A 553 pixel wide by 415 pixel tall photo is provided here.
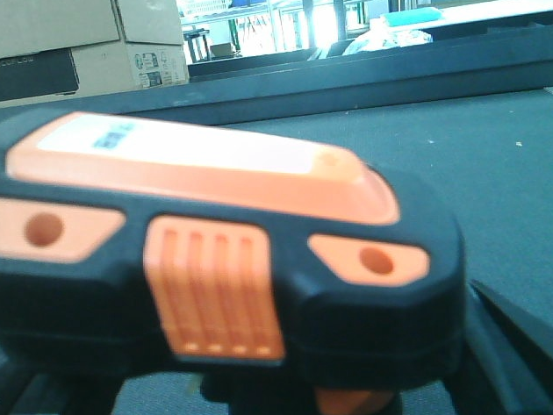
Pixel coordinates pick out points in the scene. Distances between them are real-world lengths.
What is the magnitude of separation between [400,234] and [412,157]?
0.47m

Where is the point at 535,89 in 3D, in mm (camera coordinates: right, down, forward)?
(392, -178, 659)

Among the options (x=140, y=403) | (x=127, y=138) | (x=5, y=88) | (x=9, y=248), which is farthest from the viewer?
(x=5, y=88)

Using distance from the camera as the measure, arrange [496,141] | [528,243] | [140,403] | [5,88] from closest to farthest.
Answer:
1. [140,403]
2. [528,243]
3. [496,141]
4. [5,88]

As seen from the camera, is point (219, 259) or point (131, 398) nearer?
point (219, 259)

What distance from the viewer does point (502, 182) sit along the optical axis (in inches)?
16.83

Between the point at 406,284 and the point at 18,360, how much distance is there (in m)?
0.06

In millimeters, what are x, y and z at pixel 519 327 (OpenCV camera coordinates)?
(43, 21, 79)

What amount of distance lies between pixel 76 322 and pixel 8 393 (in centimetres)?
2.4

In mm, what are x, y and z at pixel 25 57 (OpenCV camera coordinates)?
(-461, -276, 801)

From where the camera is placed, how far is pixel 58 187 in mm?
70

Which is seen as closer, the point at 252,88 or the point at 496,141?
the point at 496,141

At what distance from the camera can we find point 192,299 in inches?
2.65

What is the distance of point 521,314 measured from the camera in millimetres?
85

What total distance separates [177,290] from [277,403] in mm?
39

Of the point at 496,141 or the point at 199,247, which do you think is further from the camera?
the point at 496,141

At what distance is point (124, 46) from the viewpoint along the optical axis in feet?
2.51

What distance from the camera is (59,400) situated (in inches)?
3.14

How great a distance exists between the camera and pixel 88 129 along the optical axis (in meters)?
0.09

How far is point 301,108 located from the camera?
0.73 meters

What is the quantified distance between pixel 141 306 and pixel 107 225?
0.01m

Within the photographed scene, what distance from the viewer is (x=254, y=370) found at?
0.07 metres

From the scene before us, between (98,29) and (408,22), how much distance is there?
155.8 cm
